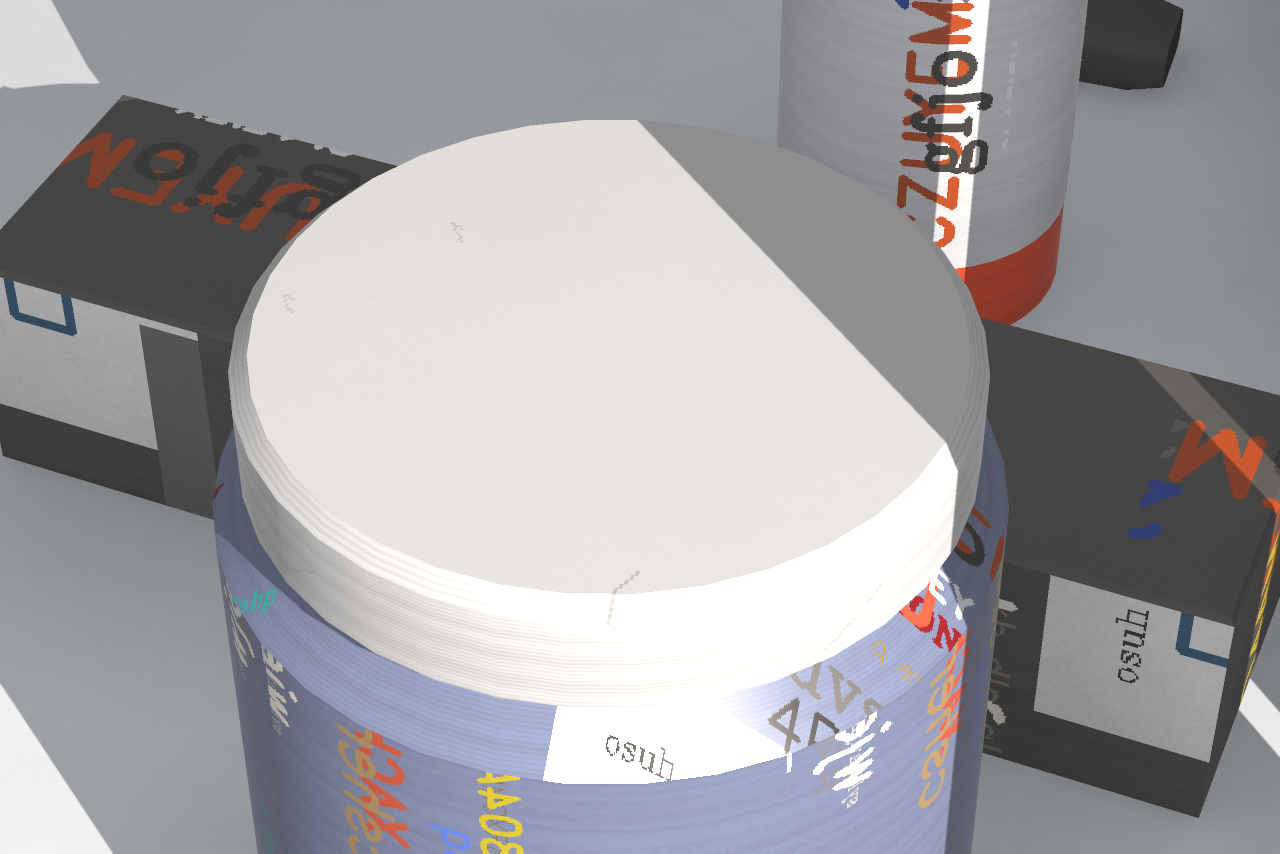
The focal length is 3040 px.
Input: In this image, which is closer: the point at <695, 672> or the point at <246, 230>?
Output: The point at <695, 672>
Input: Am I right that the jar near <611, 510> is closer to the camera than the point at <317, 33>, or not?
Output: Yes
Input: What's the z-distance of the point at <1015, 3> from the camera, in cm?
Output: 42.9 cm
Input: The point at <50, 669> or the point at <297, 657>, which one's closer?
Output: The point at <297, 657>
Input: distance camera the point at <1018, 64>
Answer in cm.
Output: 43.7 cm
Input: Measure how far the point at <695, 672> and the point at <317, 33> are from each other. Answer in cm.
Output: 27.5 cm
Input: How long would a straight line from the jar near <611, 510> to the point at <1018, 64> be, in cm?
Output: 17.6 cm
